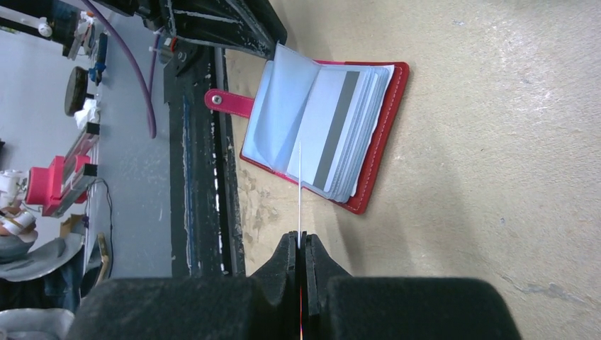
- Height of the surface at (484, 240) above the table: 0.0 centimeters
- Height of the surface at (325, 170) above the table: 1.6 centimeters
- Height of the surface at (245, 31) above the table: 5.3 centimeters
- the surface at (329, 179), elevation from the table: 1.6 centimeters
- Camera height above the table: 18.3 centimeters
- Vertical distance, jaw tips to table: 7.4 centimeters
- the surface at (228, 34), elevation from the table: 5.9 centimeters
